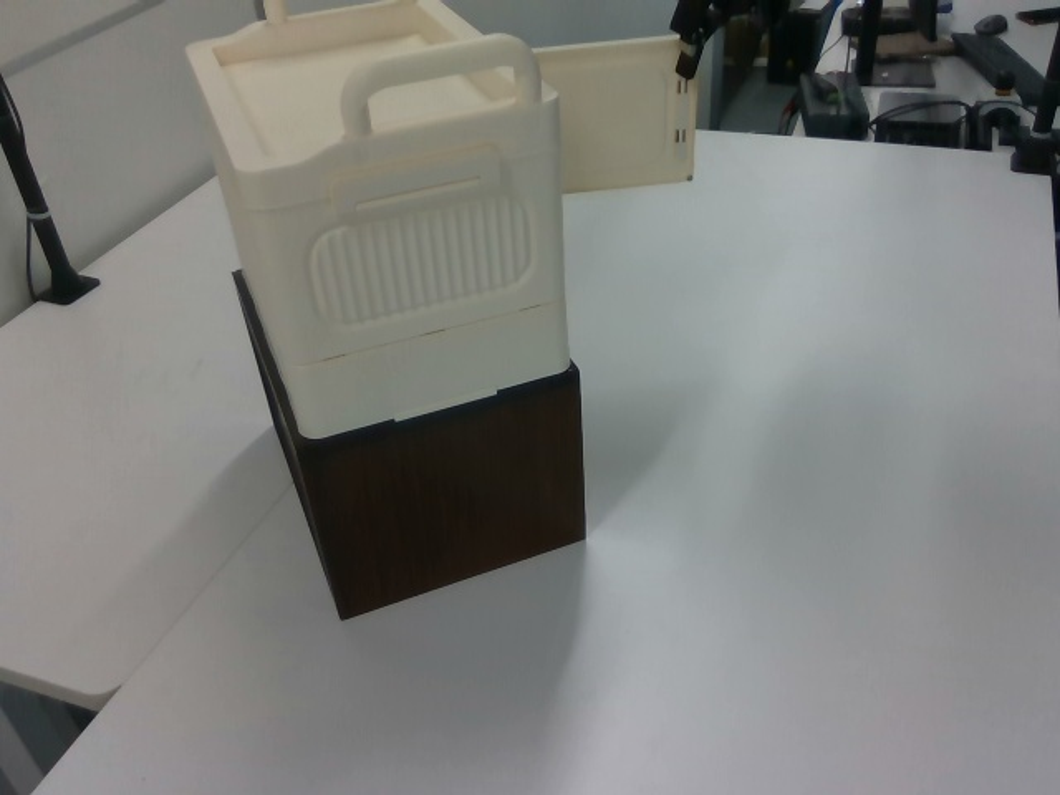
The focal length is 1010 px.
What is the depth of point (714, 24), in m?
1.002
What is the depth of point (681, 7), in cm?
98.9
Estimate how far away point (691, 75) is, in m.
1.035
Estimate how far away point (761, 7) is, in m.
1.025
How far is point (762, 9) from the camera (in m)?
1.029
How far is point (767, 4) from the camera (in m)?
1.029
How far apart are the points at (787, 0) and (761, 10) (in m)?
0.046
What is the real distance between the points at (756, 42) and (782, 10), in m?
0.040
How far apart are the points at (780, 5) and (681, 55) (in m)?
0.126
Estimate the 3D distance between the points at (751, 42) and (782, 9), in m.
0.044
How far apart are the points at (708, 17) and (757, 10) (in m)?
0.076
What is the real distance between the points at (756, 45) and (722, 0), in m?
0.095
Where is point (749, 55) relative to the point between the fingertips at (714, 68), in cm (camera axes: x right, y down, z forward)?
4.0, -1.8, 1.3
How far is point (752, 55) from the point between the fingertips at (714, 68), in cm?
4.7
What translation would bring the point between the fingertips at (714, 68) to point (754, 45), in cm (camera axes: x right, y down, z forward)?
4.3, -2.6, 0.4
